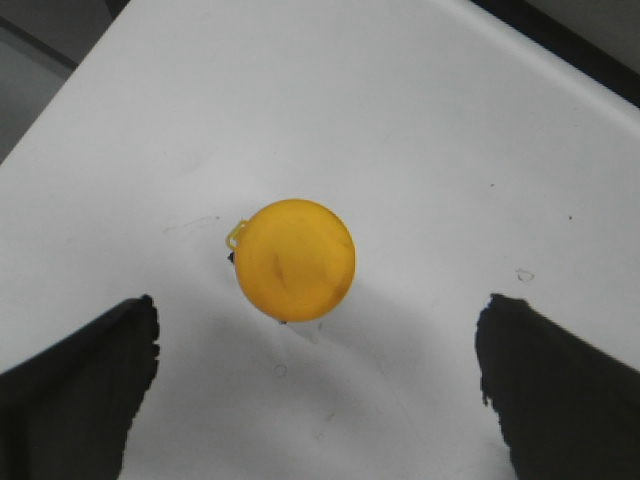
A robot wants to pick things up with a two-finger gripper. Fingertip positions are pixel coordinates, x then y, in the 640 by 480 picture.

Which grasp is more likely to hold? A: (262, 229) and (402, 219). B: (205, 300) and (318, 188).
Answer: B

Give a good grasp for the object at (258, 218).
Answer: [[233, 206], [346, 326]]

